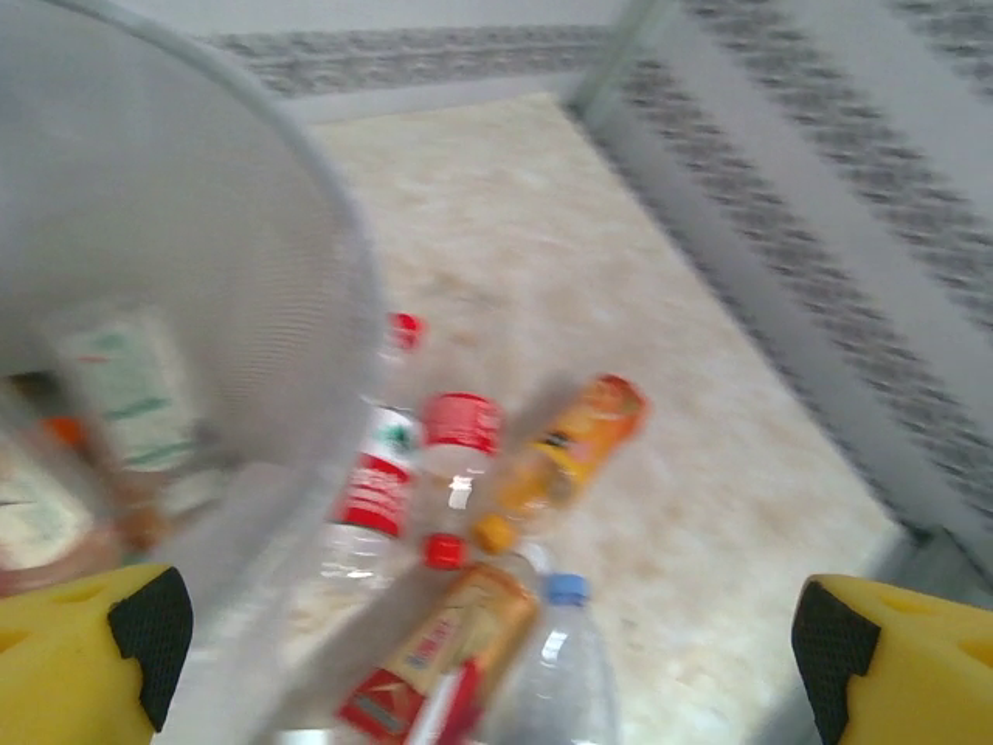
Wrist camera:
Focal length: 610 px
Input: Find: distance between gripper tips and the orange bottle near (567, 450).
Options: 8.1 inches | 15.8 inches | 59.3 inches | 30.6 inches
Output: 15.8 inches
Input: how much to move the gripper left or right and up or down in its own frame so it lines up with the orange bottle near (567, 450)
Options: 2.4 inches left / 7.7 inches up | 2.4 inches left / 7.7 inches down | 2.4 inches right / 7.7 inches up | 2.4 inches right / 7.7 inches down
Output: 2.4 inches right / 7.7 inches down
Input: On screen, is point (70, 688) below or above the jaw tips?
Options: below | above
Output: below
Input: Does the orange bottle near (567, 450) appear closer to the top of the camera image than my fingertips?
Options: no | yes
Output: yes
